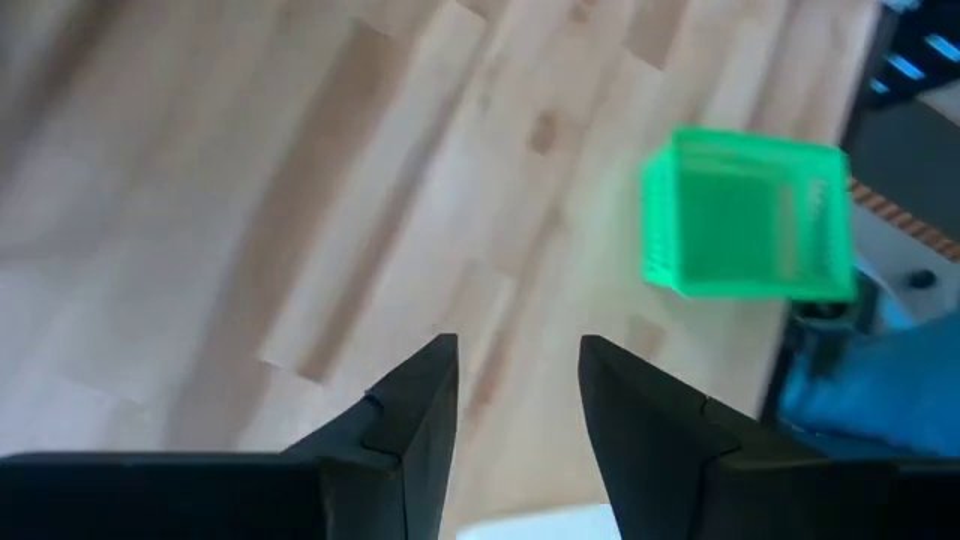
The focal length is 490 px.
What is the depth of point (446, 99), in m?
0.343
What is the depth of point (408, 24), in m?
0.340
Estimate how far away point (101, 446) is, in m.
0.271
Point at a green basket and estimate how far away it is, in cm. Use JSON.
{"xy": [744, 209], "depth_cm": 40.1}
